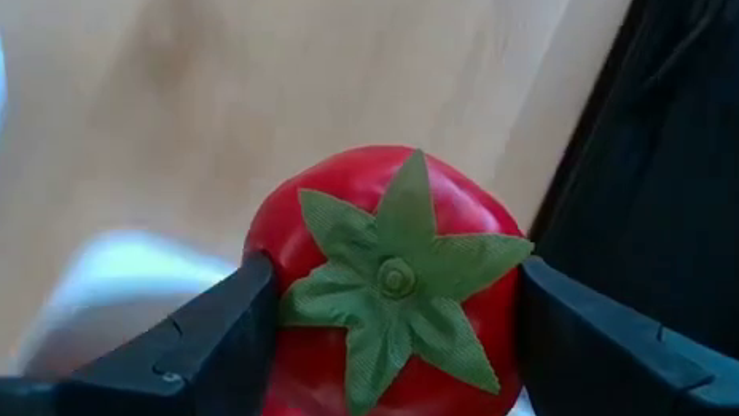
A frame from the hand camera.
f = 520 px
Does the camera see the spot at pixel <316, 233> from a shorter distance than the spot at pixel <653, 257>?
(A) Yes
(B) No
A
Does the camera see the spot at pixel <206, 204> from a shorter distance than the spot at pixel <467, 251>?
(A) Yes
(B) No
B
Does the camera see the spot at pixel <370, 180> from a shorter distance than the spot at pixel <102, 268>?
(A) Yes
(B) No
A
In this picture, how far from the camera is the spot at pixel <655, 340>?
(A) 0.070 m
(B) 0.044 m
A
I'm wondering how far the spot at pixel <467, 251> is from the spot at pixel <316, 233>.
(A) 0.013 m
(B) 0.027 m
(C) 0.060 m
B
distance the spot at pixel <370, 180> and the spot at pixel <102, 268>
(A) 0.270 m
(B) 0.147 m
B
